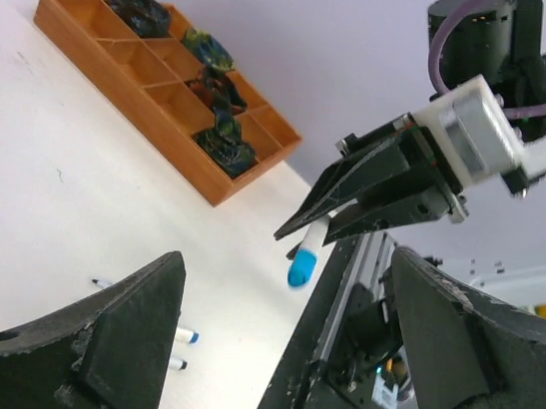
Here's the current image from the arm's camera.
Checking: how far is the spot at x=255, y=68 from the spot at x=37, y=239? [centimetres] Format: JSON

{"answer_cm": 50.3}

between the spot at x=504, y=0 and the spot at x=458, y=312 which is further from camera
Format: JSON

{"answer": "spot at x=504, y=0"}

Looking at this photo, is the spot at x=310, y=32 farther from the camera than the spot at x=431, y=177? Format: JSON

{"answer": true}

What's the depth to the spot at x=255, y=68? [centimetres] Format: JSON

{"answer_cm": 73.0}

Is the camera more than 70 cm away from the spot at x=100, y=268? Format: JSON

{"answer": false}

